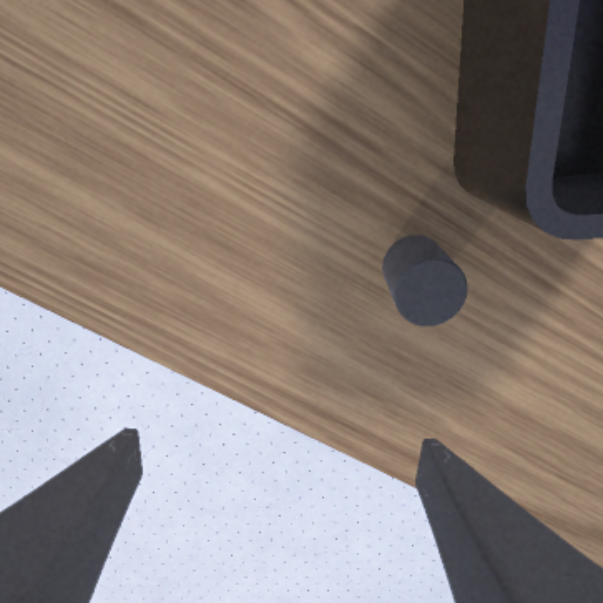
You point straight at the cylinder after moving 5.4 cm to the right and 2.3 cm up.
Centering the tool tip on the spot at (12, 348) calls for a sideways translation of 14.7 cm to the left.
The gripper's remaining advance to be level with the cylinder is 8.2 cm.
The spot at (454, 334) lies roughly 15.1 cm from the fingertips.
